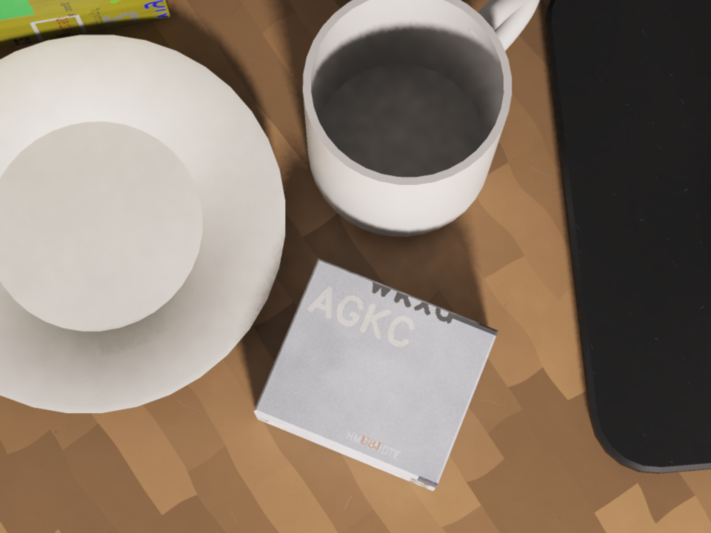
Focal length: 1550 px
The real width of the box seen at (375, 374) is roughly seventy-seven millimetres.
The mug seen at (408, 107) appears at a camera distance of six hundred sixty-six millimetres.
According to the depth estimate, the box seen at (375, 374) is six hundred sixteen millimetres from the camera.
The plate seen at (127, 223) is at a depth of six hundred fifty-five millimetres.
